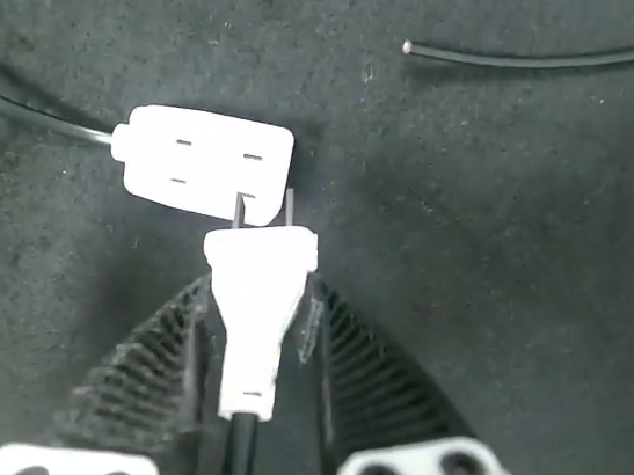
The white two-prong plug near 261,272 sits 117 mm from the camera.
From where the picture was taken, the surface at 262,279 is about 117 mm away.
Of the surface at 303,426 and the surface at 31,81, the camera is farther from the surface at 303,426.
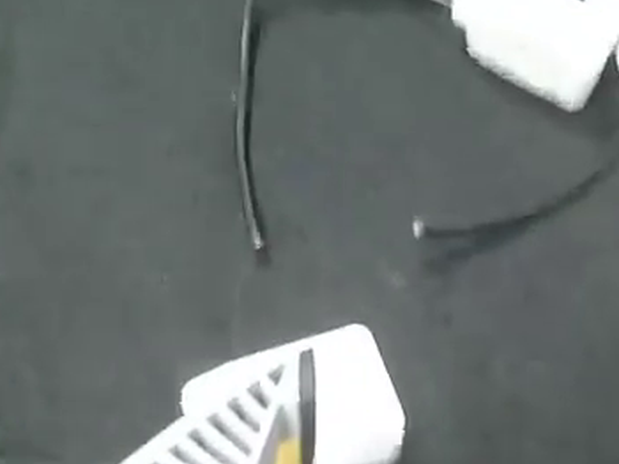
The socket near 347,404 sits 197 mm from the camera.
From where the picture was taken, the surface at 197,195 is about 247 mm away.
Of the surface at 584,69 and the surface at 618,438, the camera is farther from the surface at 584,69.
